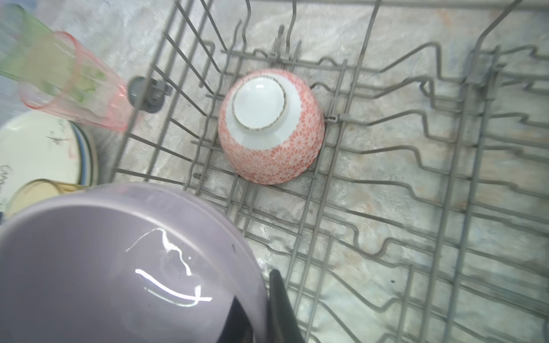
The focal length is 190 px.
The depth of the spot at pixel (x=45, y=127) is 27 centimetres.
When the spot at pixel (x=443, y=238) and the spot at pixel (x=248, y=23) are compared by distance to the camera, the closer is the spot at pixel (x=443, y=238).
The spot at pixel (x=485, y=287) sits 16 centimetres from the camera.
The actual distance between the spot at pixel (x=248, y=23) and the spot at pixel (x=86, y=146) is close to 26 centimetres.
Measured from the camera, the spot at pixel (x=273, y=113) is 16 centimetres away.
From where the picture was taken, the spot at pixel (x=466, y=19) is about 20 centimetres away.
